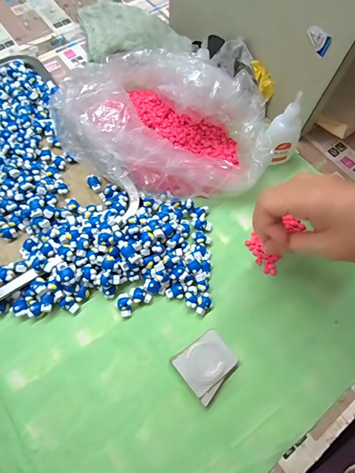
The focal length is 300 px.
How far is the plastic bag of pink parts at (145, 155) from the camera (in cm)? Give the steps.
Opposite edges: (54, 123), (266, 123)
True span: about 24.4 cm
Span in pixels = 266 - 54 = 212 px
Depth = focal length * true span / span in pixels = 300 * 24.4 / 212 = 34.5 cm
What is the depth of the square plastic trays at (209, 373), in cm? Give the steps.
Opposite edges: (170, 359), (207, 406)
True span: about 5.5 cm
Span in pixels = sqrt((207 - 170)^2 + (406 - 359)^2) = 60 px
Depth = focal length * true span / span in pixels = 300 * 5.5 / 60 = 27.5 cm
